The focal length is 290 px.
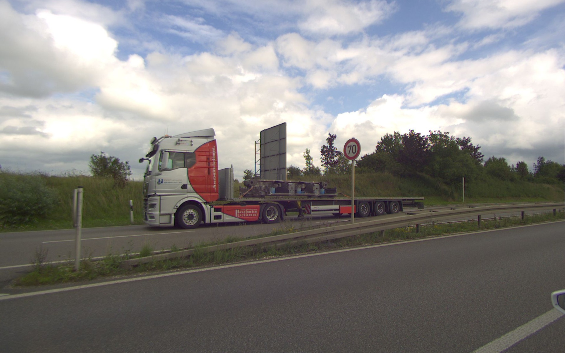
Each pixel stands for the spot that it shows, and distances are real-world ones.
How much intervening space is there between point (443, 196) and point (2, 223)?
44480mm

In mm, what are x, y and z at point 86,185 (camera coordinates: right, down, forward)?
(-11683, 408, 17099)

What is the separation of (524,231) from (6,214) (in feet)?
67.7

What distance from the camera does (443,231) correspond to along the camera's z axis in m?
9.27

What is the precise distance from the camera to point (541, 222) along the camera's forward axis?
39.0 feet

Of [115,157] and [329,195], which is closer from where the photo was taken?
[329,195]

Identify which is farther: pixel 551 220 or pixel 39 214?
pixel 39 214

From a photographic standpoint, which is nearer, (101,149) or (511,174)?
(101,149)

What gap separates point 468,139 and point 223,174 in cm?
5841

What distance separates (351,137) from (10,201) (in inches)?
590

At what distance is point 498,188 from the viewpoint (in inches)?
2052

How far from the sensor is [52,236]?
8.89 metres

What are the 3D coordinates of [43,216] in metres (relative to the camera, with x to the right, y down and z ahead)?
(-11.66, 1.78, 13.98)

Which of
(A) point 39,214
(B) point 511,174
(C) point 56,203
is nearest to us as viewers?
(A) point 39,214

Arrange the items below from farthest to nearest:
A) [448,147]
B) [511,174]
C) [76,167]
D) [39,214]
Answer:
1. [511,174]
2. [448,147]
3. [76,167]
4. [39,214]

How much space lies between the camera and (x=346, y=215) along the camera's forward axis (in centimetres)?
1554

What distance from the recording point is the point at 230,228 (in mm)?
10228

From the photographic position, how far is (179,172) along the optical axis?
35.9 ft

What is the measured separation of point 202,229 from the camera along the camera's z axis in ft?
33.8

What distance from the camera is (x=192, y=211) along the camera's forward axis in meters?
11.6

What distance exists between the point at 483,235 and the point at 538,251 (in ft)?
6.79

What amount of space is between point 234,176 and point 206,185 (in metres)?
1.53

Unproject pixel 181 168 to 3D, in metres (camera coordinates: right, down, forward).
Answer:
(-3.92, -0.36, 11.05)
